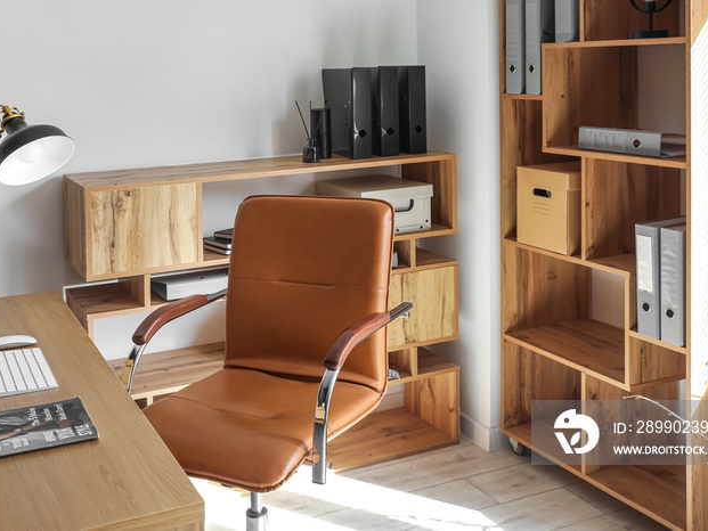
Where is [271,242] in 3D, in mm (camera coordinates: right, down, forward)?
(-245, -70, 2585)

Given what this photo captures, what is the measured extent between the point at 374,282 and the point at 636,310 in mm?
869

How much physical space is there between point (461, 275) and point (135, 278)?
1.28 m

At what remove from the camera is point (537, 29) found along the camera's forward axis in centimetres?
295

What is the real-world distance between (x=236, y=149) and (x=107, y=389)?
1628 millimetres

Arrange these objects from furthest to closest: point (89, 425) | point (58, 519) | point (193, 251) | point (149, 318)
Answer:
point (193, 251)
point (149, 318)
point (89, 425)
point (58, 519)

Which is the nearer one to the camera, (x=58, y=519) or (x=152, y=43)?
(x=58, y=519)

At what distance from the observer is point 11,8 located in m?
2.93

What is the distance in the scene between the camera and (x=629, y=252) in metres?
2.96

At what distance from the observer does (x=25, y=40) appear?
117 inches

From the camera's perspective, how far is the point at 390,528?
285cm

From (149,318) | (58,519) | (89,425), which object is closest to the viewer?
(58,519)

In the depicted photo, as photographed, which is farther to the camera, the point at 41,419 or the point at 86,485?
the point at 41,419

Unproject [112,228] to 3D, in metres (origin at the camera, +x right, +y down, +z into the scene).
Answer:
(-0.79, -0.12, 2.83)

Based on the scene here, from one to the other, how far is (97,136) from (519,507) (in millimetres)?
1975

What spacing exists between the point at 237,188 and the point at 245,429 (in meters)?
1.36

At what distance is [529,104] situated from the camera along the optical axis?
3235 millimetres

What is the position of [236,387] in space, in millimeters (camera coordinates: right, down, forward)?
(-337, 352, 2491)

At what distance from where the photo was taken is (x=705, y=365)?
2.50m

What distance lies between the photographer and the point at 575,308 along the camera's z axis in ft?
11.2

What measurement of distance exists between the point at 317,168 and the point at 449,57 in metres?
0.73

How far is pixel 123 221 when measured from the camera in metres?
2.84

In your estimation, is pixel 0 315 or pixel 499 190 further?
pixel 499 190
